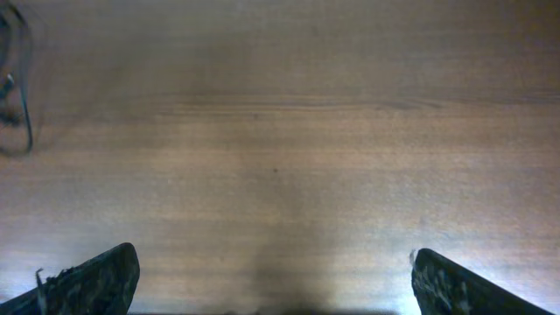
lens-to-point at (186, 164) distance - 18.6 inches.
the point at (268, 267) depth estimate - 16.6 inches.
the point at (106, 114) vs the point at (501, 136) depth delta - 3.1 inches.
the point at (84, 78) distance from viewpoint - 21.0 inches.
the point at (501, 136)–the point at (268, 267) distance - 16.1 inches.
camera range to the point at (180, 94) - 19.9 inches.
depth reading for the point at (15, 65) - 22.0 inches.
